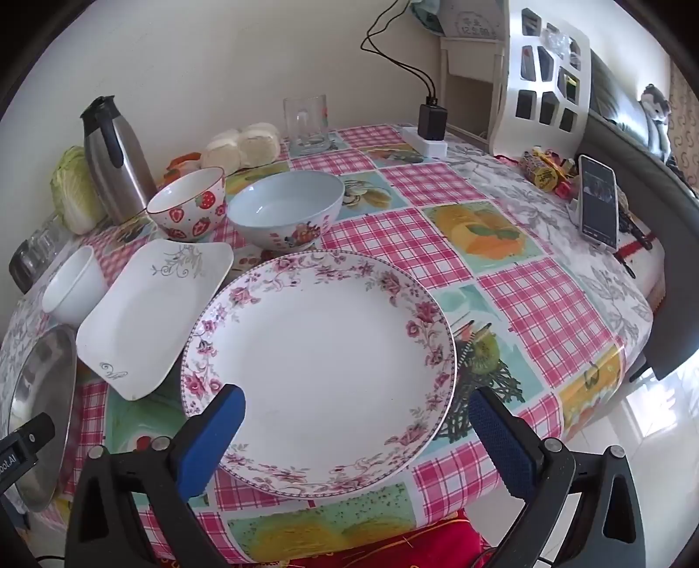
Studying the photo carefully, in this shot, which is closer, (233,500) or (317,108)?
(233,500)

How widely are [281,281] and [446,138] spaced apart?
1.802 feet

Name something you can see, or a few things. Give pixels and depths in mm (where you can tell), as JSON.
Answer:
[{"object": "glass mug", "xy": [305, 124]}, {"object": "pale blue bowl", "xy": [286, 209], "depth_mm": 266}, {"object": "floral plate", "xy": [321, 372], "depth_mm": 177}]

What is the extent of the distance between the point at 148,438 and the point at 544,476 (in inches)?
9.39

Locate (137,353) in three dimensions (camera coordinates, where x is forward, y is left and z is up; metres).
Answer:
(0.187, 0.201, -0.042)

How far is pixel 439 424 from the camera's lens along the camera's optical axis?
126 mm

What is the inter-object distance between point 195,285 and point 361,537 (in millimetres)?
254

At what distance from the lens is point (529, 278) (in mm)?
232

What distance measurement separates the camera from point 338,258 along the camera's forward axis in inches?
8.55

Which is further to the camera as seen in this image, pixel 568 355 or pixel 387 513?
pixel 568 355

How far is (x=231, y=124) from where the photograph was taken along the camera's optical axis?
0.49 meters

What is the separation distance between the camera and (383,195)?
0.33m

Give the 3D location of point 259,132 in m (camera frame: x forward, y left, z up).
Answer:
(0.376, 0.167, 0.308)

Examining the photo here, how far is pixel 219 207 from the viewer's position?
28.9 cm

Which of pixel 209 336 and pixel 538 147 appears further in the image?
pixel 538 147

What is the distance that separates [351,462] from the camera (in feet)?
0.44

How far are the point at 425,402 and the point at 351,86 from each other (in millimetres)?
719

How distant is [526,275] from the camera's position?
234mm
